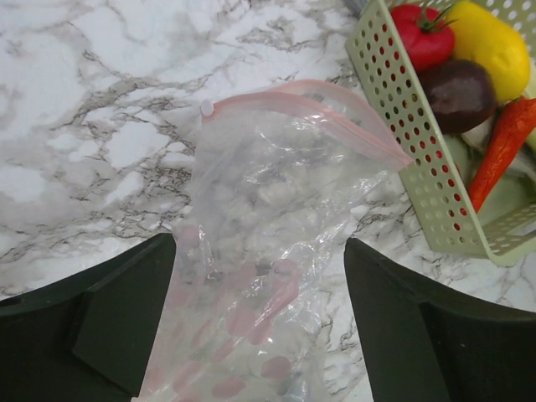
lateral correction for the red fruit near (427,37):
Right.
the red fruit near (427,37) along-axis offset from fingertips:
0.259 m.
